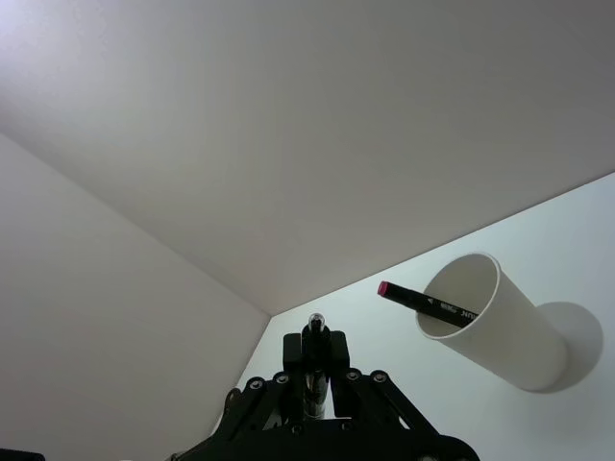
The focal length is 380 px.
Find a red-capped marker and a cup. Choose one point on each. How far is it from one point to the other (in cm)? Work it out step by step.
Red-capped marker: pixel (425, 301), depth ≈ 32.8 cm
Cup: pixel (494, 322), depth ≈ 28.4 cm
Difference across the image ≈ 3.9 cm
Depth difference = 32.8 − 28.4 = 4.4 cm
Distance = √(difference across the image² + depth difference²) = √(3.9² + 4.4²) = 5.9 cm
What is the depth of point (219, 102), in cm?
56.4
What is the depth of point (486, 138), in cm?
44.3
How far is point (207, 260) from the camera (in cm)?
97.0
